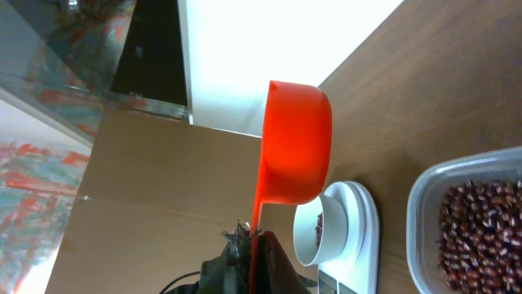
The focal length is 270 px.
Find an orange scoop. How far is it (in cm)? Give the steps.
Pixel: (296, 143)
Endpoints: (261, 155), (328, 163)
Size in pixels = sqrt((328 - 261)^2 + (163 - 155)^2) = 67 px
True size ≈ 2.8 cm
Distance from the camera = focal length * true size / size in pixels = 270 * 2.8 / 67 = 11.3 cm
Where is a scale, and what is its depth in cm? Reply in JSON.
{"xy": [348, 273], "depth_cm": 39.8}
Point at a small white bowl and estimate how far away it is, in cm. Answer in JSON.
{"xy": [334, 217], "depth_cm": 38.9}
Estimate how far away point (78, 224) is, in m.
1.05
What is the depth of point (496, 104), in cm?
25.7
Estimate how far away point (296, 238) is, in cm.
47.1
